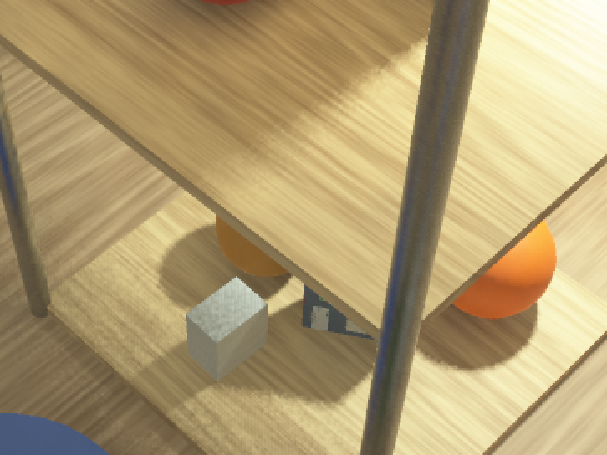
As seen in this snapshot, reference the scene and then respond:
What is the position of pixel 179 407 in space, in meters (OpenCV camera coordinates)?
(-0.083, 0.120, 0.805)

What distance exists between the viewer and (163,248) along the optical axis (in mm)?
888

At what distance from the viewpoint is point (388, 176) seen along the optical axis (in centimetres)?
58.1

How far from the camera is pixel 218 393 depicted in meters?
0.813

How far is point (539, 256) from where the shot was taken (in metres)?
0.812

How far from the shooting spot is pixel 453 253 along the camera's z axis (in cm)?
55.4

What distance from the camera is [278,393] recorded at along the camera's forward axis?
2.674 feet

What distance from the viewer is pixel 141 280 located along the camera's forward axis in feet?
2.851

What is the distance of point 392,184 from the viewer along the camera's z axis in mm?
578

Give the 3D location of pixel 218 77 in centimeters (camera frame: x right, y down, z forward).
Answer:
(-4.3, -7.6, 61.8)

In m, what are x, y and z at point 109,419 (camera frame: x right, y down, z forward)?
(-0.131, 0.129, 0.808)

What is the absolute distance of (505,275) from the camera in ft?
2.641
